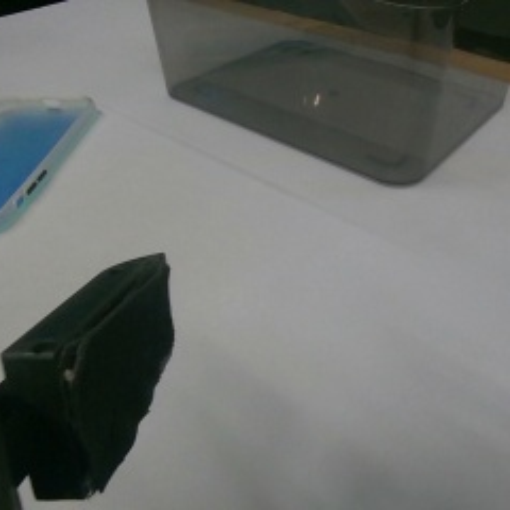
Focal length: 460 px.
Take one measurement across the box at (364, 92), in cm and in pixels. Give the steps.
Actual size ≈ 24.7 cm
Endpoints: (171, 92), (504, 92)
Size in pixels = 504 - 171 = 333 px
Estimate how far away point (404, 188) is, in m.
0.272
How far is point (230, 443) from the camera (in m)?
0.161
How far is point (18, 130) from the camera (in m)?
0.319
